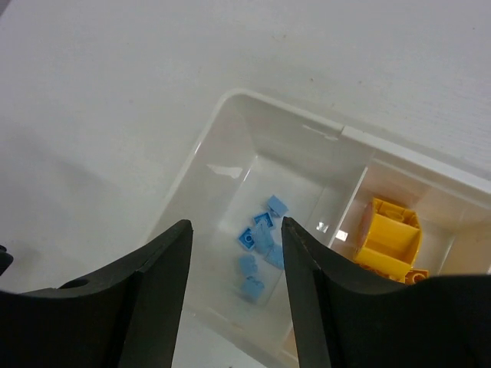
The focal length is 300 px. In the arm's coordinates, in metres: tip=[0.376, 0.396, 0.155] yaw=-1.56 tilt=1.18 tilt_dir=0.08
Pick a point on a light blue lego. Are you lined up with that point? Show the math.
Light blue lego: pixel (248, 264)
Going straight down, the gripper lands at: (265, 247)
Gap right in the picture ≈ -0.016 m
Gap up in the picture ≈ -0.014 m
Picture right, in the arm's axes = (cos(yaw), sin(yaw)) = (cos(-1.56), sin(-1.56)) = (0.011, -1.000)
Picture up, in the arm's axes = (-sin(yaw), cos(yaw)) = (1.000, 0.011)
Move = gap right × picture right + gap up × picture up = -0.016 × (0.011, -1.000) + (-0.014) × (1.000, 0.011) = (-0.014, 0.016) m
Target = tip + move = (0.376, 0.396) + (-0.014, 0.016) = (0.362, 0.412) m
Distance to move = √((-0.014)² + 0.016²) = 0.021 m
Lined up (within 0.02 m)? 0.021 ≥ 0.02, so no
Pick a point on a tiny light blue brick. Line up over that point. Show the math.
Tiny light blue brick: pixel (278, 208)
Going straight down, the gripper lands at: (265, 247)
Gap right in the picture ≈ 0.012 m
Gap up in the picture ≈ 0.032 m
Picture right, in the arm's axes = (cos(yaw), sin(yaw)) = (cos(-1.56), sin(-1.56)) = (0.011, -1.000)
Picture up, in the arm's axes = (-sin(yaw), cos(yaw)) = (1.000, 0.011)
Move = gap right × picture right + gap up × picture up = 0.012 × (0.011, -1.000) + 0.032 × (1.000, 0.011) = (0.032, -0.012) m
Target = tip + move = (0.376, 0.396) + (0.032, -0.012) = (0.408, 0.384) m
Distance to move = √(0.032² + (-0.012)²) = 0.034 m
Lined up before moving (within 0.02 m)? 0.034 ≥ 0.02, so no
